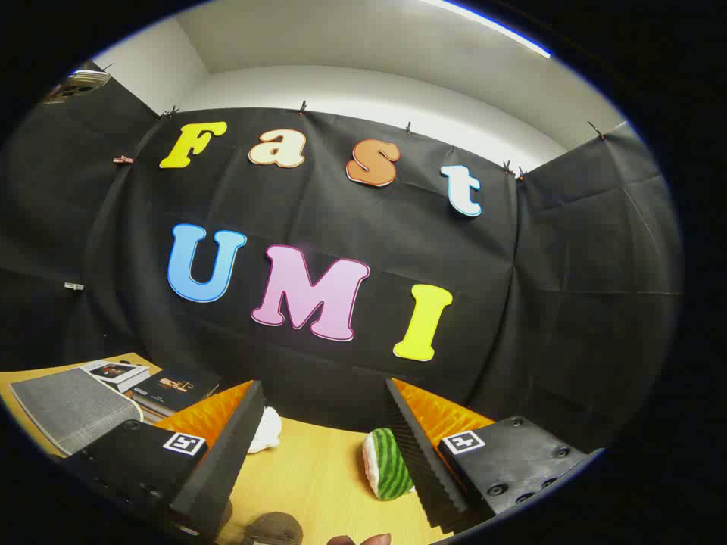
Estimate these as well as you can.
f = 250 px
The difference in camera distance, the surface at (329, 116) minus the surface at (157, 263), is 0.157 m.
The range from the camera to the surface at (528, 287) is 0.855 m.
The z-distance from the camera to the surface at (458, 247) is 0.908 m.
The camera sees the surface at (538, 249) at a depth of 0.860 m.
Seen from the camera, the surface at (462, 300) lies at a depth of 0.888 m.
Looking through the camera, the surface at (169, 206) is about 0.774 m away.
